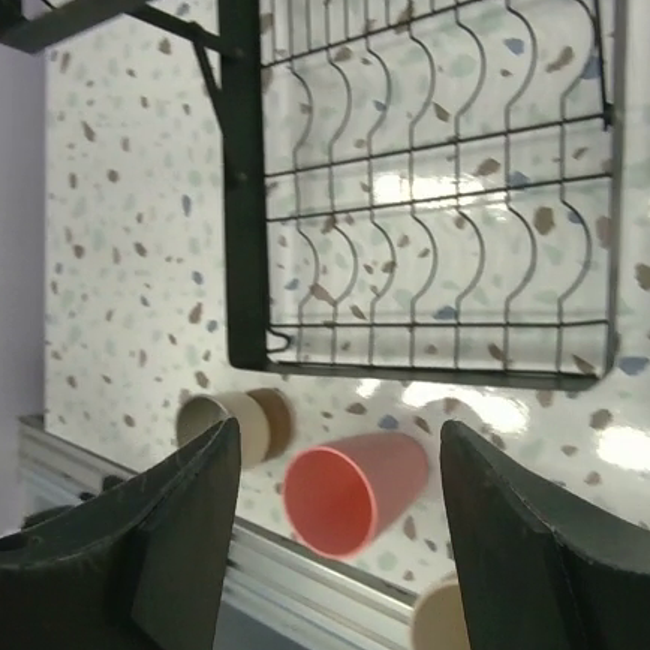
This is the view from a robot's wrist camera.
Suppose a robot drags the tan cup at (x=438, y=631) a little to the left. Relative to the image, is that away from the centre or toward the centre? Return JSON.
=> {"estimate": "toward the centre"}
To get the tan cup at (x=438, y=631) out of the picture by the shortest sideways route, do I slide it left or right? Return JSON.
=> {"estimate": "right"}
